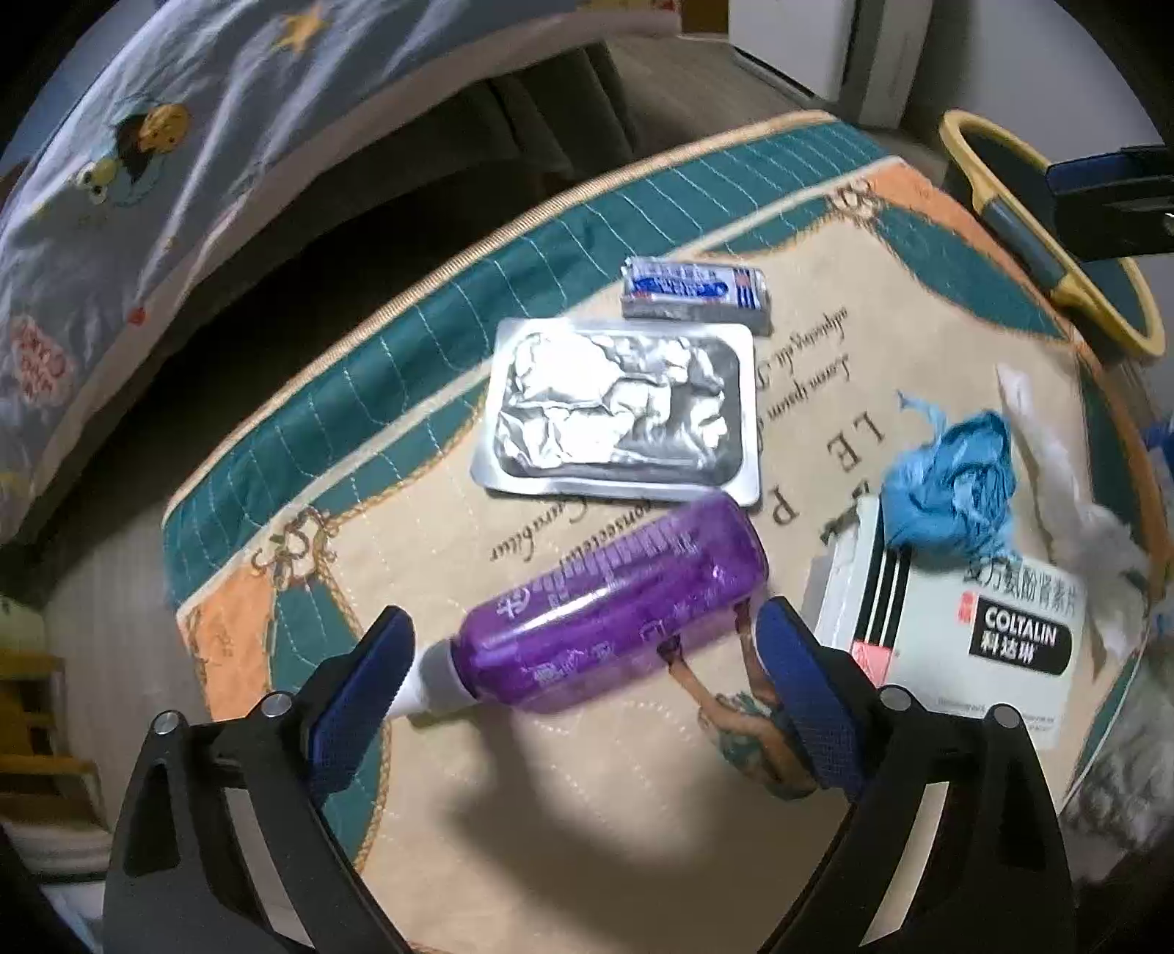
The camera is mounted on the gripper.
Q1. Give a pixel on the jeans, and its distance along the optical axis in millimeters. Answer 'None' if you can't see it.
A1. None

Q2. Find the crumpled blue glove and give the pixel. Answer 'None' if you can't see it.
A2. (951, 489)

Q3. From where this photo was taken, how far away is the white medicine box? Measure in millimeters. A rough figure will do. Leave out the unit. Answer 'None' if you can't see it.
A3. 100

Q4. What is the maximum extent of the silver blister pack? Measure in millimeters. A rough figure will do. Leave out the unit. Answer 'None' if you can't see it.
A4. 97

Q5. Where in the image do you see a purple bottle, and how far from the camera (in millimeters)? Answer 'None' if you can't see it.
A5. (617, 610), 115 millimetres

